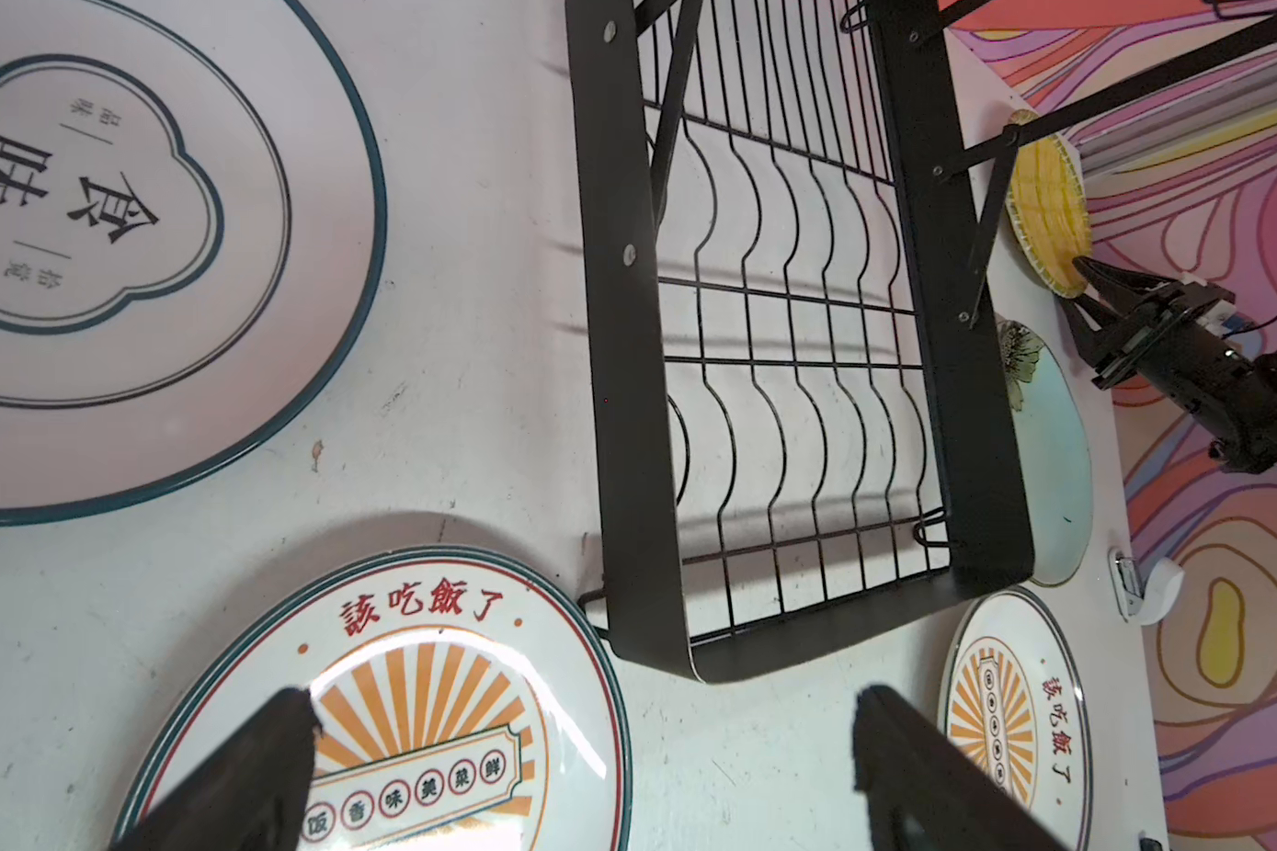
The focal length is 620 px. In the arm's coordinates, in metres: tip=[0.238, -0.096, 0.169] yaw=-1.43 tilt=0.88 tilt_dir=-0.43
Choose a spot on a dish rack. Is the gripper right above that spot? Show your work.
Dish rack: at (814, 497)
Spot straight below the gripper: (343, 622)
Error right in the image ≈ 0.249 m
Error up in the image ≈ 0.046 m
Image right, in the arm's axes = (cos(yaw), sin(yaw)) = (cos(-1.43), sin(-1.43)) = (0.140, -0.990)
Image up, in the arm's axes = (-sin(yaw), cos(yaw)) = (0.990, 0.140)
Move = error right × image right + error up × image up = 0.249 × (0.140, -0.990) + 0.046 × (0.990, 0.140) = (0.080, -0.240) m
New position = tip + move = (0.238, -0.096) + (0.080, -0.240) = (0.318, -0.336) m
Distance to move = √(0.080² + (-0.240)²) = 0.253 m
Lined up (within 0.02 m)? 0.253 ≥ 0.02, so no
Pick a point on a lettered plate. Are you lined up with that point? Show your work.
Lettered plate: at (41, 221)
Spot straight below the gripper: (343, 622)
Error right in the image ≈ -0.099 m
Error up in the image ≈ 0.117 m
Image right, in the arm's axes = (cos(yaw), sin(yaw)) = (cos(-1.43), sin(-1.43)) = (0.140, -0.990)
Image up, in the arm's axes = (-sin(yaw), cos(yaw)) = (0.990, 0.140)
Move = error right × image right + error up × image up = -0.099 × (0.140, -0.990) + 0.117 × (0.990, 0.140) = (0.102, 0.114) m
New position = tip + move = (0.238, -0.096) + (0.102, 0.114) = (0.340, 0.018) m
Distance to move = √(0.102² + 0.114²) = 0.153 m
Lined up (within 0.02 m)? 0.153 ≥ 0.02, so no
